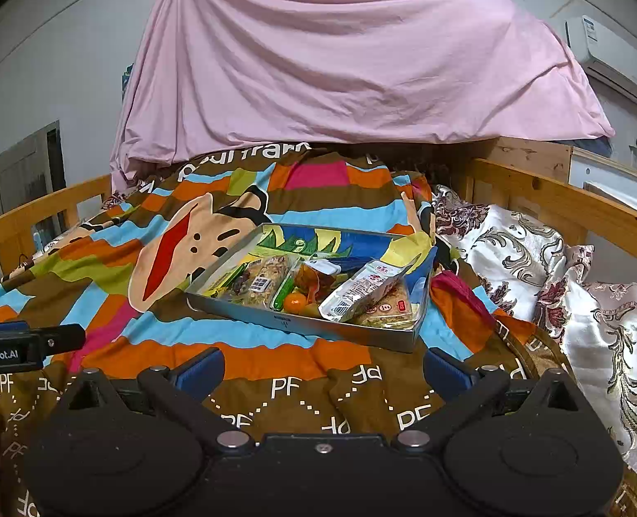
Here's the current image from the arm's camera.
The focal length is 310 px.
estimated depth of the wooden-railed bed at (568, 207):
36.9 cm
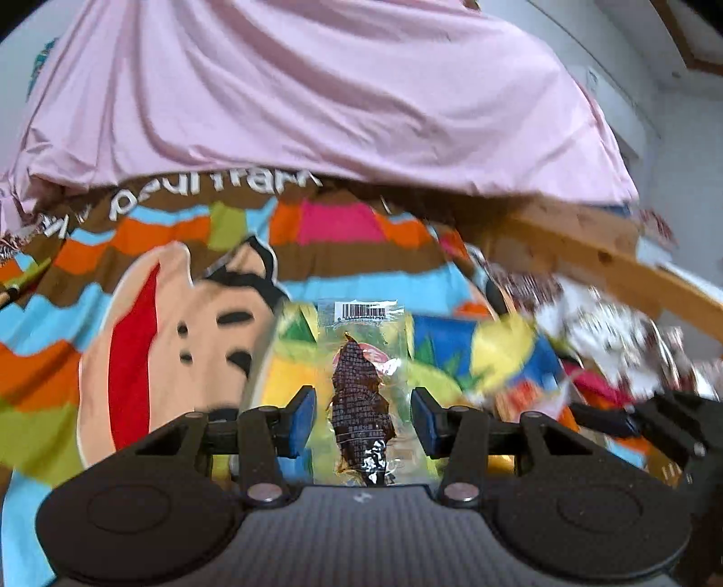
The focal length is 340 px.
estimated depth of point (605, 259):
48.4 cm
